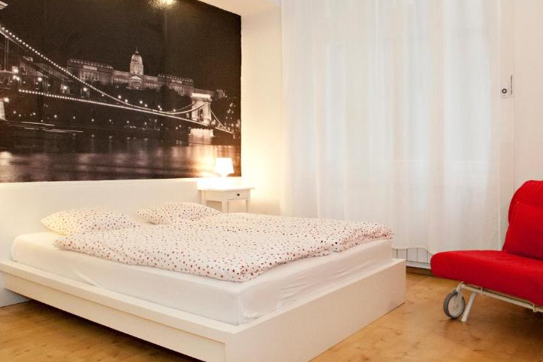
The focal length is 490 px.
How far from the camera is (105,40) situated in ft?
13.1

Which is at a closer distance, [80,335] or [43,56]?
[80,335]

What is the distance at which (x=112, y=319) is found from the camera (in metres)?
2.49

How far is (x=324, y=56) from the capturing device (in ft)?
14.9

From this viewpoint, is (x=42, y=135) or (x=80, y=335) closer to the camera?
(x=80, y=335)

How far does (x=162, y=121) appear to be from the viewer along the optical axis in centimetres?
445

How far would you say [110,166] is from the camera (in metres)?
4.02

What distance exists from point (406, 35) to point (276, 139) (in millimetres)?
1698

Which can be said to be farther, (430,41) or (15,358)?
(430,41)

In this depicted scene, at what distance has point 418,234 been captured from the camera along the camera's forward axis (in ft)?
13.2

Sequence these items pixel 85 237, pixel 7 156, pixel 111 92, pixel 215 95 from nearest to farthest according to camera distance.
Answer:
pixel 85 237 < pixel 7 156 < pixel 111 92 < pixel 215 95

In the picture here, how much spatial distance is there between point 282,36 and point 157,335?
11.4 feet

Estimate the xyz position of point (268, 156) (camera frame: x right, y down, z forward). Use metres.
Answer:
(-0.02, -0.26, 5.11)

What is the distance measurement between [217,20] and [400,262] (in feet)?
10.5

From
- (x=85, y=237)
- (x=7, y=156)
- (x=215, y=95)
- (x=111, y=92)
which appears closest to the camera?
(x=85, y=237)

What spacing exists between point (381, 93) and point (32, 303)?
3105 mm

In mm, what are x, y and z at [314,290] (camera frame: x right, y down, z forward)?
(216, 550, 2434)

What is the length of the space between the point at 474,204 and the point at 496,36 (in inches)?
50.5

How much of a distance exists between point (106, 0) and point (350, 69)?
2118 millimetres

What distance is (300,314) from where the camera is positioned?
225 cm

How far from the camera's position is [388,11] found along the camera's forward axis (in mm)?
4123

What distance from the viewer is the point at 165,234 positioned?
299cm

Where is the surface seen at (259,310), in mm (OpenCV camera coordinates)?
(-51, 553, 2093)
